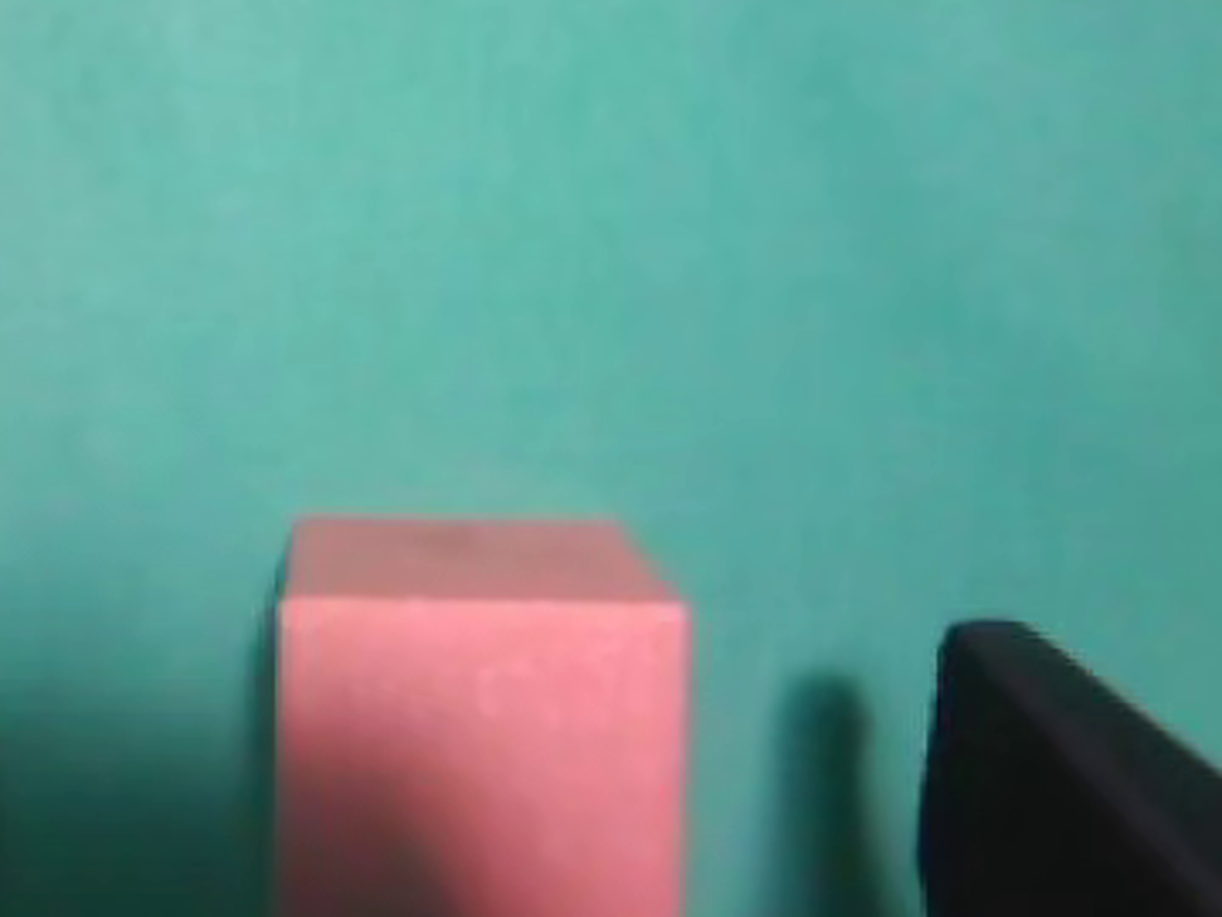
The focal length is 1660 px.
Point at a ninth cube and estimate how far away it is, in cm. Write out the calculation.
Pixel: (476, 762)
Edges: (276, 765), (687, 765)
Size in the image = 687 - 276 = 411 px
Physical size: about 3.0 cm
Distance from the camera = focal length * physical size / size in the image = 1660 * 3.0 / 411 = 12.1 cm
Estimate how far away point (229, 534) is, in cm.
14.8
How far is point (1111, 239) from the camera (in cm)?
15.2
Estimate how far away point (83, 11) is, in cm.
14.6
